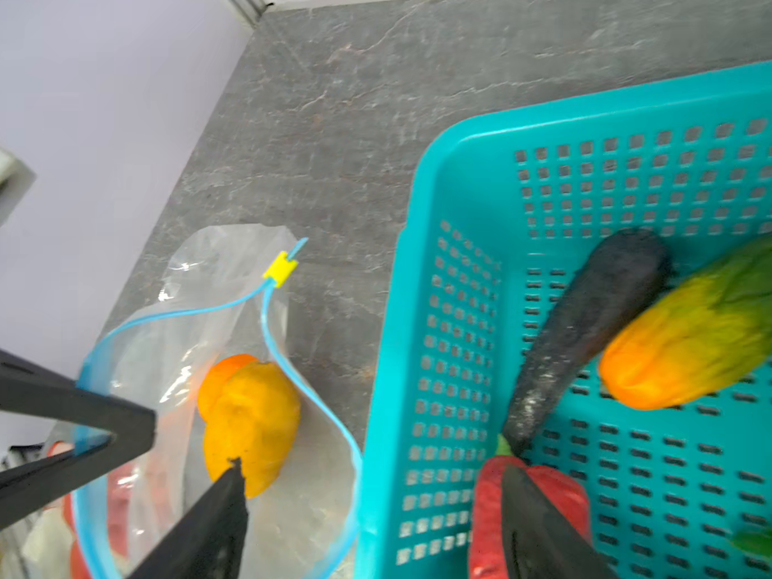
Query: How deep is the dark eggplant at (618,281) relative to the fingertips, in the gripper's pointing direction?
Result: roughly 125 mm
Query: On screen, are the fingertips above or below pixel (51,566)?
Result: above
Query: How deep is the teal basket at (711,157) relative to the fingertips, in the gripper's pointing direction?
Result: roughly 122 mm
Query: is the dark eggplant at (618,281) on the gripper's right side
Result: yes
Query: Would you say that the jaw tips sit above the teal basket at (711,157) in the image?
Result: no
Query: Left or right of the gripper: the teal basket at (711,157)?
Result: right
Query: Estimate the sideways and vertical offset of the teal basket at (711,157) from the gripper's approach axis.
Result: right: 165 mm and up: 52 mm
